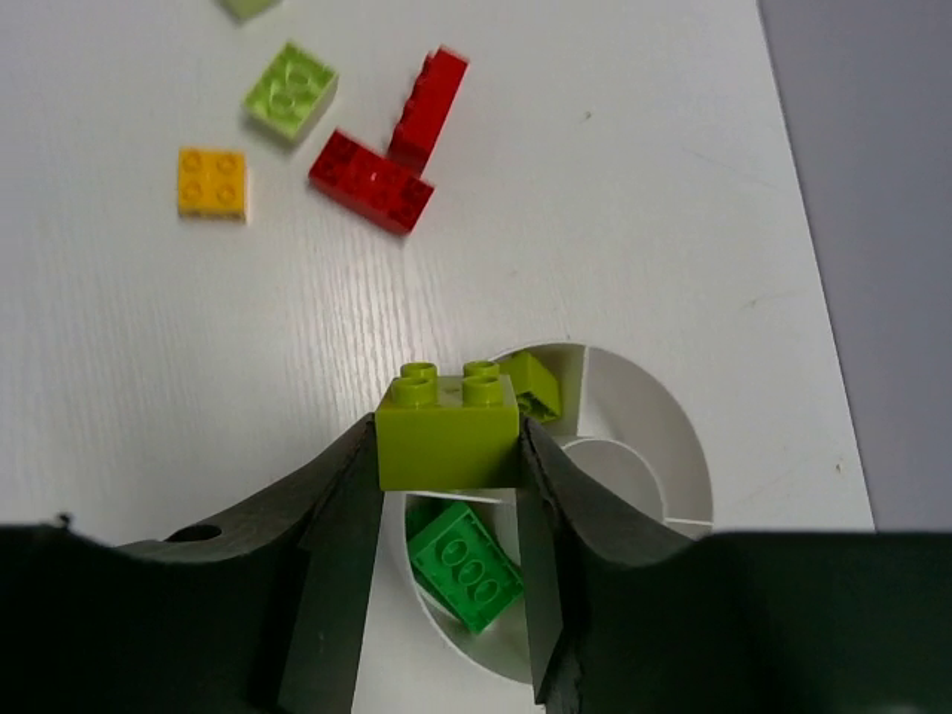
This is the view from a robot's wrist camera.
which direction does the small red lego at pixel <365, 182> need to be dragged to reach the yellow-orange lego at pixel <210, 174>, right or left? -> Left.
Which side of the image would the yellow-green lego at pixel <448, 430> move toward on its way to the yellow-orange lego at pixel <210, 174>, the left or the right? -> Left.
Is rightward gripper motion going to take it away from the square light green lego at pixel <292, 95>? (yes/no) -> Yes.
